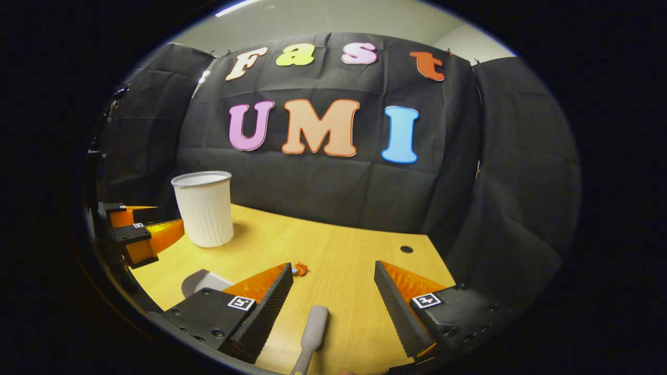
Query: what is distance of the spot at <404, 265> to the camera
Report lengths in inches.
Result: 19 inches.
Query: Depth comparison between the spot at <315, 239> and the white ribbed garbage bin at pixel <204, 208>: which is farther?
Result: The spot at <315, 239>.
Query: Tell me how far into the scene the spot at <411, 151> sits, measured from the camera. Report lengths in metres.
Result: 0.68 metres.
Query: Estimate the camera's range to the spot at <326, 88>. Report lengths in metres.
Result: 0.67 metres.
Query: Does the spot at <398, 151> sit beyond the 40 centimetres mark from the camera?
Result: Yes.
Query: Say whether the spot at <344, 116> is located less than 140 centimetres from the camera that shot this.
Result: Yes.
